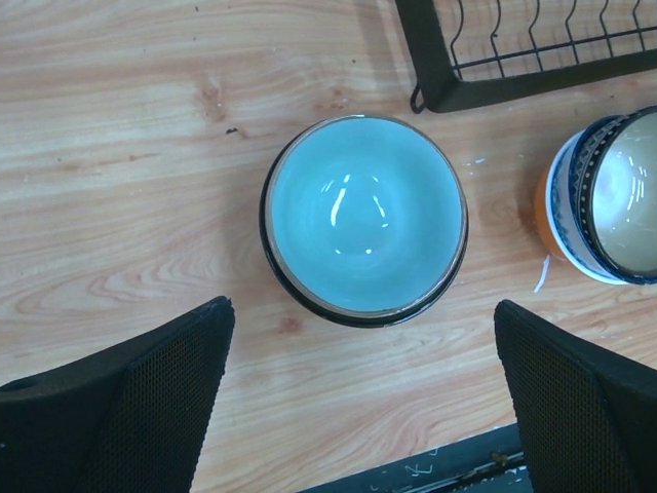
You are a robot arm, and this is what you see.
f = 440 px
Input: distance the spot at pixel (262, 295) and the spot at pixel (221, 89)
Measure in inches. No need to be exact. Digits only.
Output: 6
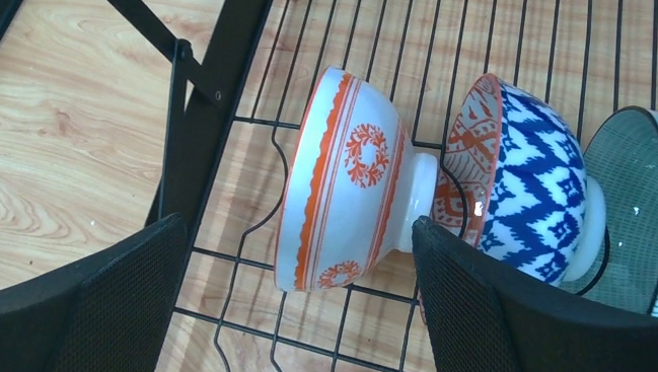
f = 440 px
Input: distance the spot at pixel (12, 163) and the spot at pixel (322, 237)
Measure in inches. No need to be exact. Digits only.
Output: 13
